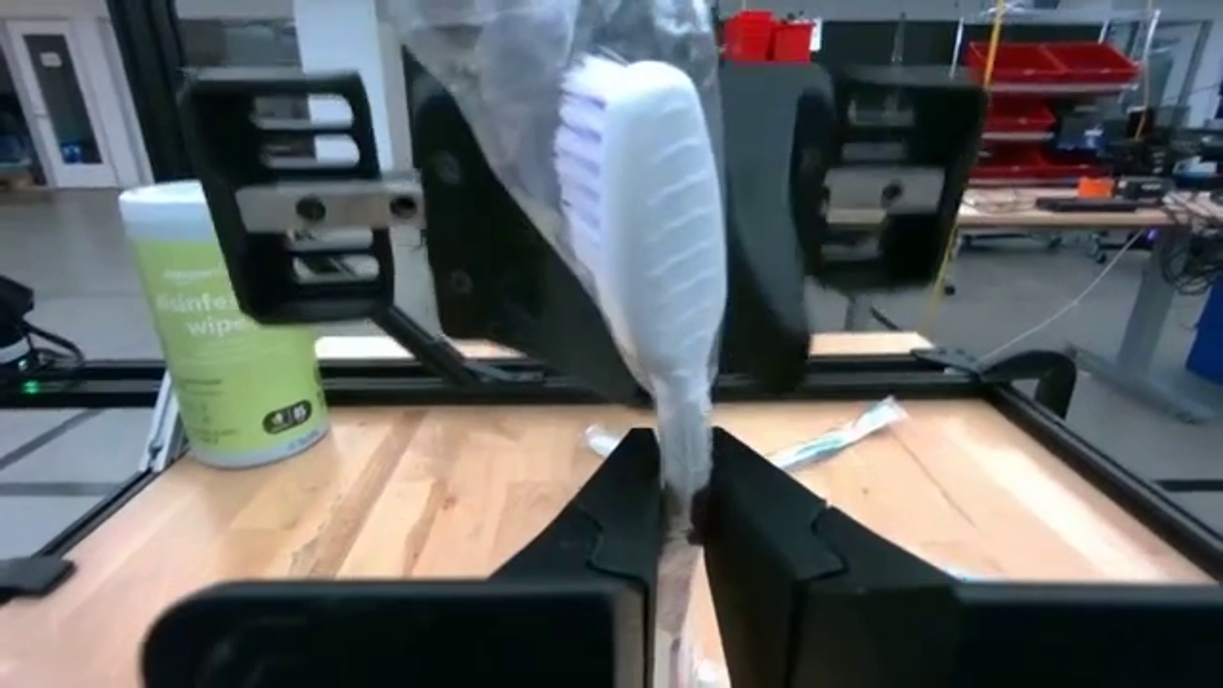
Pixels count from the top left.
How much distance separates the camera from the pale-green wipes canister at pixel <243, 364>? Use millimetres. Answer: 455 millimetres
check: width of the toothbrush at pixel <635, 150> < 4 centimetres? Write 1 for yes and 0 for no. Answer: 1
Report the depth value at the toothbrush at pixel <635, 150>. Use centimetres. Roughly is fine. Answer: 7 centimetres
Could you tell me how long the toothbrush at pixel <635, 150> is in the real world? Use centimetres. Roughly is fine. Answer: 6 centimetres
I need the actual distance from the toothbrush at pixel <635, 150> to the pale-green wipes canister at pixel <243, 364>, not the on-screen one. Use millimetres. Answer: 479 millimetres
